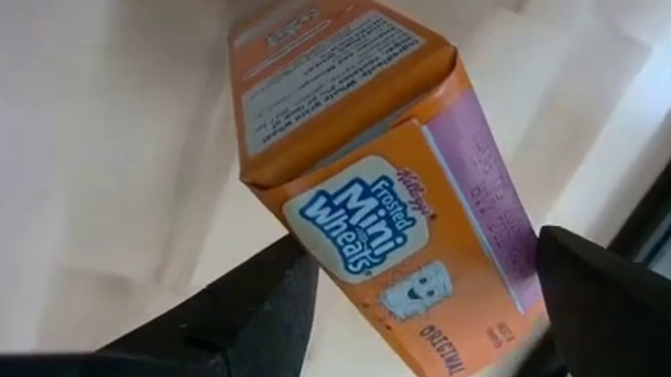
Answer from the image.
**How far away does the point at (539, 157) sit from the point where this was shot?**
242 millimetres.

**How much more distant than the point at (195, 312) is the point at (517, 278)?**
31 millimetres.

**As seen in the photo, which lies farther from the camera: the point at (202, 49) or the orange box located at (351, 186)?**
The point at (202, 49).

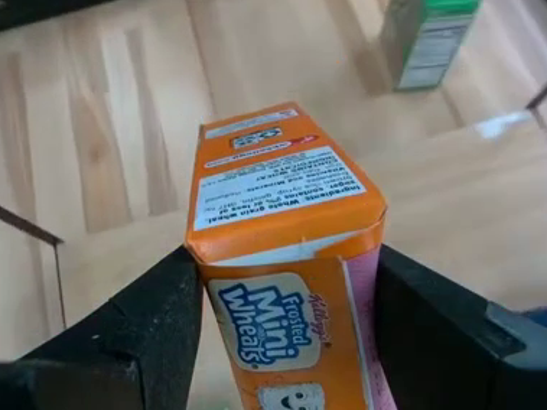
**How far away does the orange cereal box located at (289, 256) sit from the point where this was shot?**
92 millimetres.

**How much more distant than the point at (269, 338) is the point at (378, 49)?**
366 millimetres.

**As seen in the photo, which lies farther from the camera: the point at (111, 75) or the point at (260, 123)?**
The point at (111, 75).

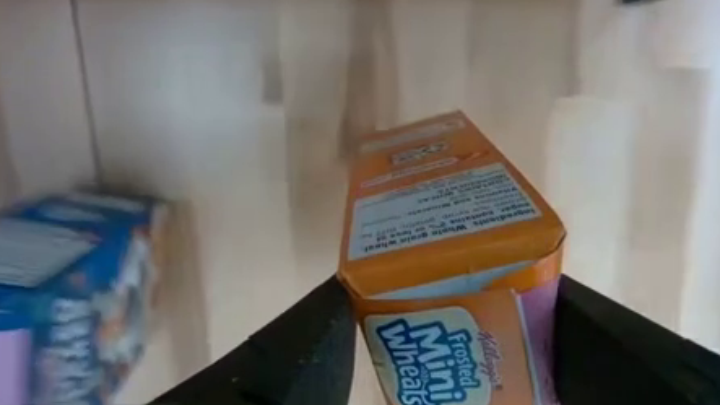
**How far away does the orange cereal box located at (447, 329) sit from the point where this was shot?**
90 millimetres.

